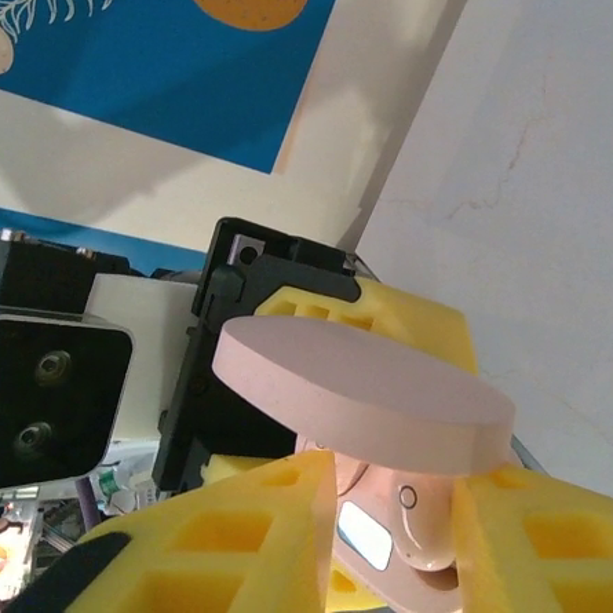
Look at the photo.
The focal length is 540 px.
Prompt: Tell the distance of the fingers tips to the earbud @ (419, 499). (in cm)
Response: 0.6 centimeters.

